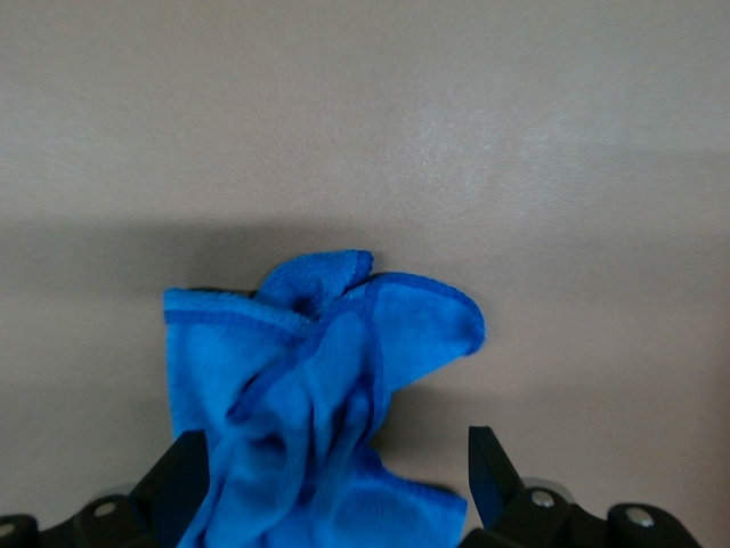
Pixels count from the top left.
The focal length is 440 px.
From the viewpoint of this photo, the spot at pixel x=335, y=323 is 164 mm away.
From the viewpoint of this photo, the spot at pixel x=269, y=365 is 163 mm away.
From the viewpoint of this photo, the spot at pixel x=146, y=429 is 180 mm away.
